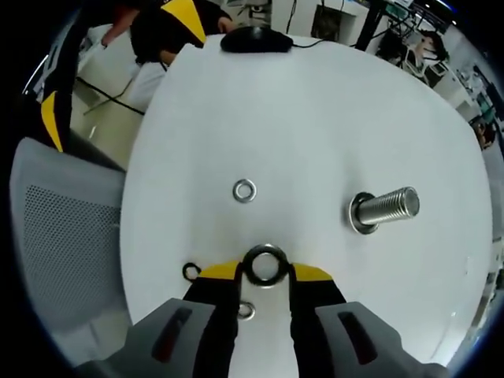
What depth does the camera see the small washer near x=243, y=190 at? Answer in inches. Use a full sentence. The range from the camera to the small washer near x=243, y=190 is 5.4 inches.
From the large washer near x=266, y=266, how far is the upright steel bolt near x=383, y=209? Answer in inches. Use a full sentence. The large washer near x=266, y=266 and the upright steel bolt near x=383, y=209 sit about 3.7 inches from each other.
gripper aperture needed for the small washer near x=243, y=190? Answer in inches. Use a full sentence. From the image, the width of the small washer near x=243, y=190 is estimated at 0.8 inches.
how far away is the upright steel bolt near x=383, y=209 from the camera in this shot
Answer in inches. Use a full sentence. The camera sees the upright steel bolt near x=383, y=209 at a depth of 3.4 inches.
